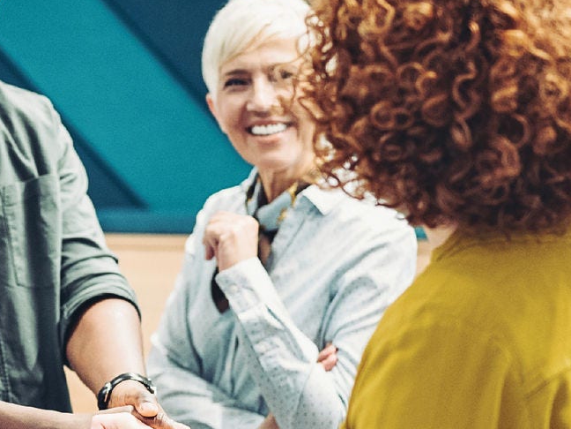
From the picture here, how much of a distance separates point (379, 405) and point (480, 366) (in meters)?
0.09

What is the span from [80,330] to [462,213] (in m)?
1.11

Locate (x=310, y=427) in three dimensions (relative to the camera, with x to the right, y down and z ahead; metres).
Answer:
(0.04, 0.35, 2.17)

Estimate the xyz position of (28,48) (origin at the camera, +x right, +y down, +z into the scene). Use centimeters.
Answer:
(-93, -60, 469)

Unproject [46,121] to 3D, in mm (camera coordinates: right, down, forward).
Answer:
(-428, -167, 2324)

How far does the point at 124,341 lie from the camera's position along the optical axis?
7.16ft

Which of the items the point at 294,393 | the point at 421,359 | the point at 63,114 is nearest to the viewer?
the point at 421,359

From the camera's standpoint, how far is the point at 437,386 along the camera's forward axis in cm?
115

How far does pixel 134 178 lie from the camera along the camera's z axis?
15.7ft

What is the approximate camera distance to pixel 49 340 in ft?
7.16

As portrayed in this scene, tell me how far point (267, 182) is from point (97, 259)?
15.4 inches

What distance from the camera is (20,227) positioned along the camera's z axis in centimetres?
218

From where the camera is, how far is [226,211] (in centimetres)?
245

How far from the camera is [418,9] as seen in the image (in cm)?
120

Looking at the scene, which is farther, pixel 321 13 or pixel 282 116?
pixel 282 116

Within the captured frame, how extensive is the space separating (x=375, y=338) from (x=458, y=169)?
0.17m

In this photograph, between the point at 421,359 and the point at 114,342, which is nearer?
the point at 421,359

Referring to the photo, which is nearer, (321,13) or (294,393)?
(321,13)

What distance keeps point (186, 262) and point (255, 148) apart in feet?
0.85

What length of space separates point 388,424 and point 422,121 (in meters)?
0.27

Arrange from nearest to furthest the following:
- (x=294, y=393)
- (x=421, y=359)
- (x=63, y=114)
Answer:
(x=421, y=359) < (x=294, y=393) < (x=63, y=114)

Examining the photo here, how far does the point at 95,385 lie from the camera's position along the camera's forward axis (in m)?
2.15

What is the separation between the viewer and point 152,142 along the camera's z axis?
4.78 m
